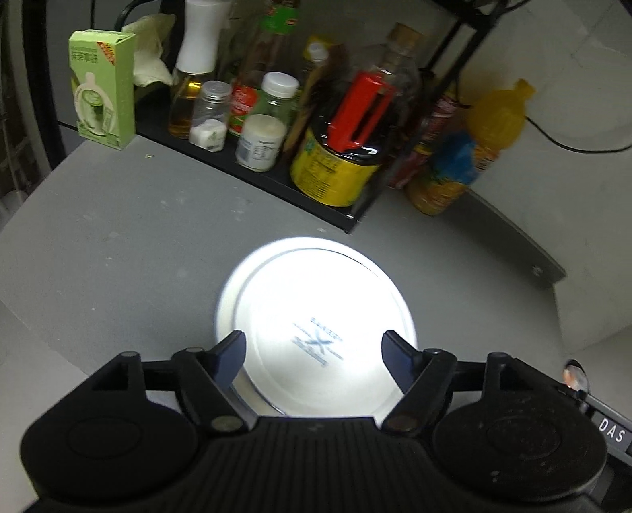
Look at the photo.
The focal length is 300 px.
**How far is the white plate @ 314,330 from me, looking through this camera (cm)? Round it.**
30 cm.

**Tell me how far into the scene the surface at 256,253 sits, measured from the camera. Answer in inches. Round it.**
11 in.

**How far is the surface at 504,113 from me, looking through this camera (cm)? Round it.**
31 cm.

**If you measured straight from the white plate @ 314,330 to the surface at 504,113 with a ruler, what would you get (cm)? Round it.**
37 cm.

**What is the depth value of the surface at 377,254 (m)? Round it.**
0.39 m.

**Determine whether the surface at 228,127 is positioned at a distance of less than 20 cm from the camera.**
No.

